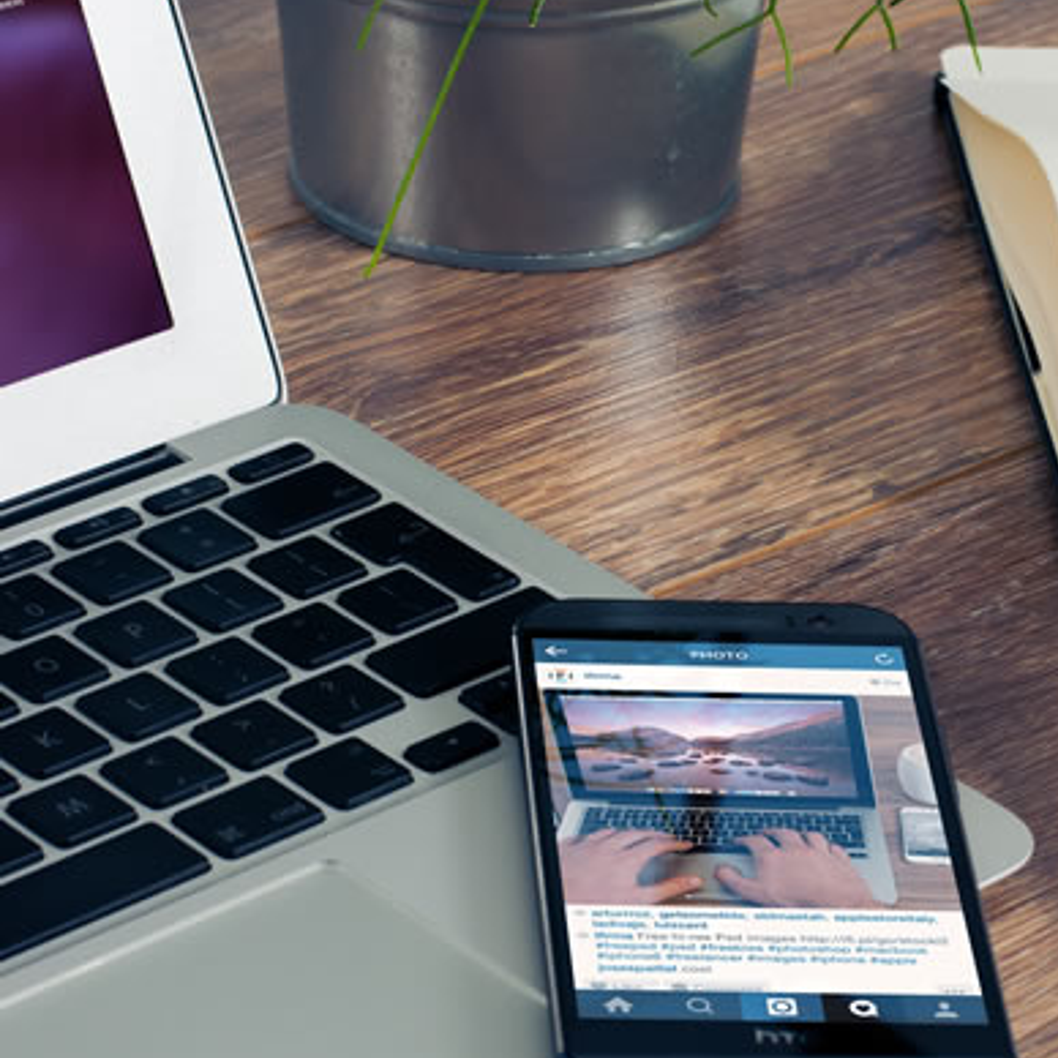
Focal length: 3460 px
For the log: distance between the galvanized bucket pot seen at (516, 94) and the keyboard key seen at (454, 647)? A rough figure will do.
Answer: approx. 16 centimetres
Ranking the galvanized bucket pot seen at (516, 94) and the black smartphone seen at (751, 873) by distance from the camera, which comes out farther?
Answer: the galvanized bucket pot
